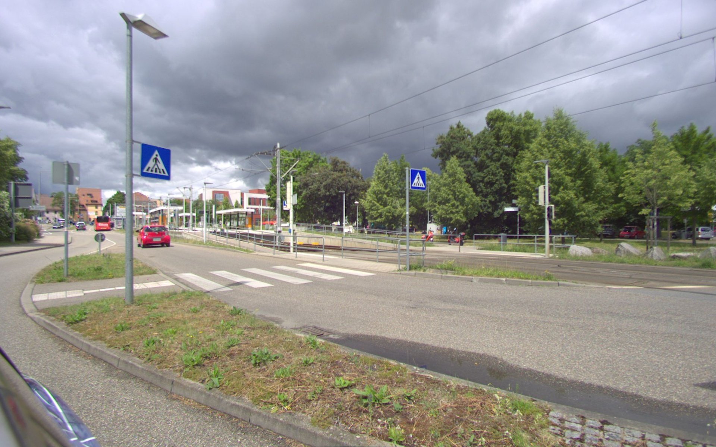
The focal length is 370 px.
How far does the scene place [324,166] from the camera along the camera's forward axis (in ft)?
179

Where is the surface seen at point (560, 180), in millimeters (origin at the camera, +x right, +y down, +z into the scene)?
(13253, -2558, 23681)

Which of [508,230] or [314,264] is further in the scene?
[508,230]

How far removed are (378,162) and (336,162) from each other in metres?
8.67

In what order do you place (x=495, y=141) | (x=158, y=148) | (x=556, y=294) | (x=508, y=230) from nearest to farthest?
(x=158, y=148) → (x=556, y=294) → (x=495, y=141) → (x=508, y=230)

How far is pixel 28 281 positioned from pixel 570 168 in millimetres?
28284

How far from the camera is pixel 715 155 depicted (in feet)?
87.4

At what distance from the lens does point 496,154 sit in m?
36.4

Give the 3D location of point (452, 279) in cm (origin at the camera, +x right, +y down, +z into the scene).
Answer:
(250, 138, 926)

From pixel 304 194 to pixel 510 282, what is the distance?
38.7 m

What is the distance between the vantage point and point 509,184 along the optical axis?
1431 inches

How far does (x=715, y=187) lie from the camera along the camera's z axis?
21.6 meters

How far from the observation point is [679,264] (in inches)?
486

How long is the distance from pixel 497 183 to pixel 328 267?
103 ft

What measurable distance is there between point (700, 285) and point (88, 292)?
14.0 meters

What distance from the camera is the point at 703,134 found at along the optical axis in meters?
27.4

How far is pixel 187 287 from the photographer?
9130mm

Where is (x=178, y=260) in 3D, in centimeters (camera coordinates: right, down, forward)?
(-758, 163, 1617)

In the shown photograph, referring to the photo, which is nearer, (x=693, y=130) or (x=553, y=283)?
(x=553, y=283)

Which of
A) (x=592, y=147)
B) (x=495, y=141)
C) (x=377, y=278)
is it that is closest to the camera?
(x=377, y=278)

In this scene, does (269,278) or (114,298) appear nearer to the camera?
(114,298)

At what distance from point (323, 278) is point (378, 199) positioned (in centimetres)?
2971

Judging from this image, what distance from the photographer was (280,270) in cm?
1240
